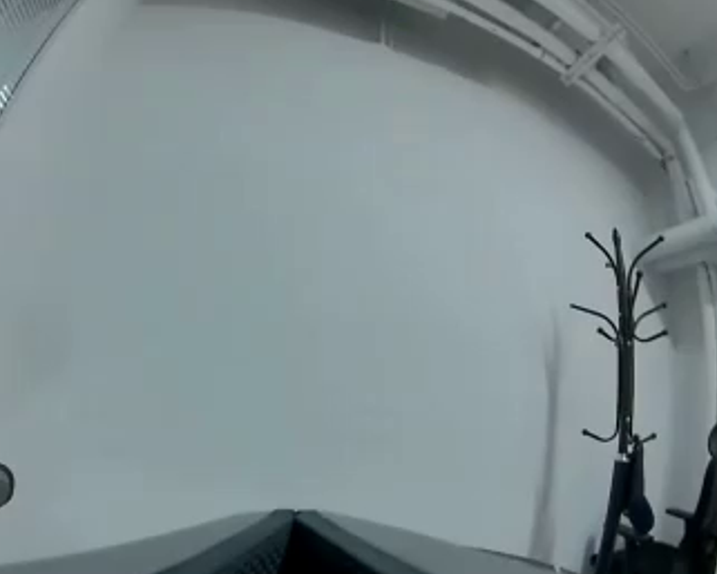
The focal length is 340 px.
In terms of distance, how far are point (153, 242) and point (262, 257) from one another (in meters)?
0.331

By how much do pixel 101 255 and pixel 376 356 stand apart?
881 millimetres

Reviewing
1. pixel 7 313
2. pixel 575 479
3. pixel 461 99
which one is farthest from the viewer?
pixel 461 99

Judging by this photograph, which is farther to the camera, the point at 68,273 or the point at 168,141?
the point at 168,141

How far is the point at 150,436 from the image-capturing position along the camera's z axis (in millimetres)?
714

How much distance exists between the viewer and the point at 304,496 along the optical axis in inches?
32.18

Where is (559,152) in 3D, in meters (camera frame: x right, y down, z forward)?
(1.108, -0.754, 1.753)

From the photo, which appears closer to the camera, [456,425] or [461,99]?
[456,425]

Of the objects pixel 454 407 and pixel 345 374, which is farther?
pixel 454 407

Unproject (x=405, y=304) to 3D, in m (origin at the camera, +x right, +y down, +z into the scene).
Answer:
(0.154, 0.057, 1.109)

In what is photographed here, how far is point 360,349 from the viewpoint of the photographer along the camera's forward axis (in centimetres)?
100.9

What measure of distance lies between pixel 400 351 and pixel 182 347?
661 millimetres

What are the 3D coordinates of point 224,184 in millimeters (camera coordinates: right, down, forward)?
(-412, -338, 1008)

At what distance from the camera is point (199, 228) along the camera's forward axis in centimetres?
93.7

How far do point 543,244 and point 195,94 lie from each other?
1520 millimetres

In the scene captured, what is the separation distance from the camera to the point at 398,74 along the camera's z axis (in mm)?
1455

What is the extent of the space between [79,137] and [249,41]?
2.571 ft

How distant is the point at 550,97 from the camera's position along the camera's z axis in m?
1.931

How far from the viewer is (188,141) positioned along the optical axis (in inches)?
39.70

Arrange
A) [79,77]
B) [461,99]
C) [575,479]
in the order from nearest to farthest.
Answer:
[79,77] → [575,479] → [461,99]

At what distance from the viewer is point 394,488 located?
3.024 feet

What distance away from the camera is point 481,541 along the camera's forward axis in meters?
0.979

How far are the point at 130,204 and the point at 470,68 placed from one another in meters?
1.763
